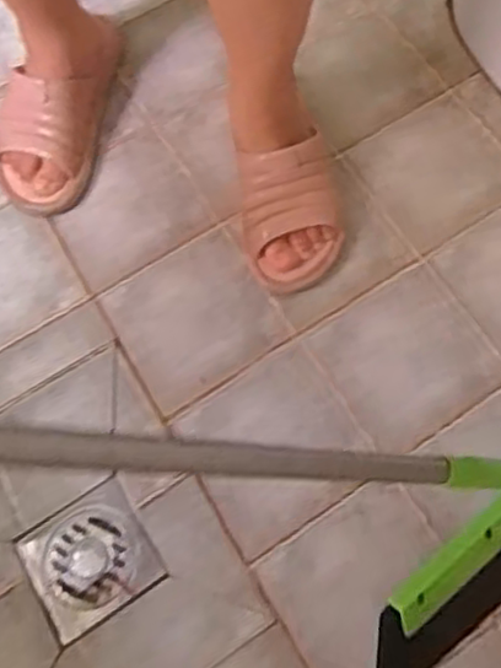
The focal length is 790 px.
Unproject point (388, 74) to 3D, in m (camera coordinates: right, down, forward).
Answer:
(0.157, -0.297, 0.864)

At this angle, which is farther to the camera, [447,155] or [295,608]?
[447,155]

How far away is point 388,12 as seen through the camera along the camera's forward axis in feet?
2.906

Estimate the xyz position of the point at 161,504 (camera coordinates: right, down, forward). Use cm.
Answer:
(-7.8, 14.9, 75.0)

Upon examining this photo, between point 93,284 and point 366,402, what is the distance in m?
0.301

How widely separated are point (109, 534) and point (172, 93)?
0.467m

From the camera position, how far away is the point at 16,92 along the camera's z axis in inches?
34.46

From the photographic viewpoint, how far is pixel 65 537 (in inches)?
29.80

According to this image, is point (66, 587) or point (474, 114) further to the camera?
point (474, 114)

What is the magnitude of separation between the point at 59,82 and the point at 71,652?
21.01 inches

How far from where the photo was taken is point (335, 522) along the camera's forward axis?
0.720 meters

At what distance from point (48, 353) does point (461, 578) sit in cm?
44.1

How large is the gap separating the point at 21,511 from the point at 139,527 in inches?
4.26

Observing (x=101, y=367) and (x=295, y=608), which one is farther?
(x=101, y=367)

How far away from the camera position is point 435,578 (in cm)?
58.5

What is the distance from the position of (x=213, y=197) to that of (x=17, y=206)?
8.18 inches

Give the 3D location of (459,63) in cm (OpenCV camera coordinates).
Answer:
(23.9, -30.9, 85.4)

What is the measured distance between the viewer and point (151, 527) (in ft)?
2.440

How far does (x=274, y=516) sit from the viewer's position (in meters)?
0.755

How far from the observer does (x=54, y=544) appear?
755 mm

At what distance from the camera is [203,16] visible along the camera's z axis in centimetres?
91.0
